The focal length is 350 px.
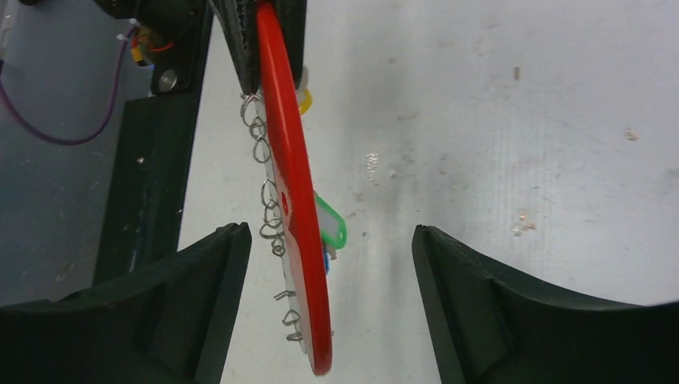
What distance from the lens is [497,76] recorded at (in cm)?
29.0

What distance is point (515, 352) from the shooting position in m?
0.068

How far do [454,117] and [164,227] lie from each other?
34.1 cm

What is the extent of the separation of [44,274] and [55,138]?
208 mm

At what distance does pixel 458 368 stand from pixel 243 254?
0.089 metres

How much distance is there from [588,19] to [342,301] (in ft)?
1.001

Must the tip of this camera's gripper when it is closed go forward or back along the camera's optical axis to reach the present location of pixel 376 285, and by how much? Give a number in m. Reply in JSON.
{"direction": "forward", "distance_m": 0.149}

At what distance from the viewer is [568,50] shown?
0.272 meters

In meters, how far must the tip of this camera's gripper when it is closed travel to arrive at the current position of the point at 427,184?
0.170

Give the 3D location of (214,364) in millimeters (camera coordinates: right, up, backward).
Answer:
(-39, -54, -108)

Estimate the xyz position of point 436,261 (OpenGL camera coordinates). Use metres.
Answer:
(0.034, -0.024, -0.118)

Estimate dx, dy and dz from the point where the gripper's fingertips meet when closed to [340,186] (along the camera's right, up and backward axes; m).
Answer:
(0.007, 0.023, -0.179)

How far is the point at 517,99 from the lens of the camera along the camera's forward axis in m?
0.281

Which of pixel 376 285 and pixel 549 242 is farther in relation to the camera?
pixel 376 285

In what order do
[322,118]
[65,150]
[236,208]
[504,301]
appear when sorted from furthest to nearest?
[65,150] > [236,208] > [322,118] > [504,301]

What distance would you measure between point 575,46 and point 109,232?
537mm

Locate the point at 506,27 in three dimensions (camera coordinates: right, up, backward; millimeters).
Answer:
(145, 140, -295)

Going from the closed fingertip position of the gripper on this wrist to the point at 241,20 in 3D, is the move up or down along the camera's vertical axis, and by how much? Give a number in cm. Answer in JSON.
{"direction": "up", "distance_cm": 6.5}

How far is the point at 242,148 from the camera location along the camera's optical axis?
1.261ft

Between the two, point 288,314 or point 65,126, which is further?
point 65,126

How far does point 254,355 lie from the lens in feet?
1.091

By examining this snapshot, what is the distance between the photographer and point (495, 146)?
0.281 metres

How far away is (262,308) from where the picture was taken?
13.32 inches

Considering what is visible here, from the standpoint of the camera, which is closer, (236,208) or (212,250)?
(212,250)

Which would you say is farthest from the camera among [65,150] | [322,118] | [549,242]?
[65,150]

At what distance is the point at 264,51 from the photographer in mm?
92

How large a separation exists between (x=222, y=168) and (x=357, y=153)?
0.161 metres
